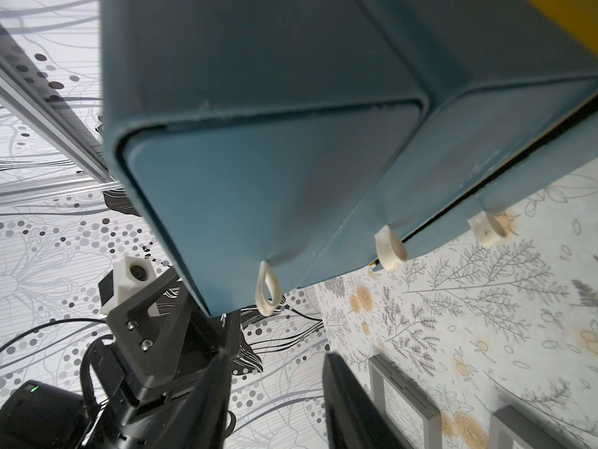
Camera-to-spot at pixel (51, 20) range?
25.2 centimeters
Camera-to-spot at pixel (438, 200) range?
13.7 centimeters
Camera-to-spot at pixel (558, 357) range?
19.4 centimeters
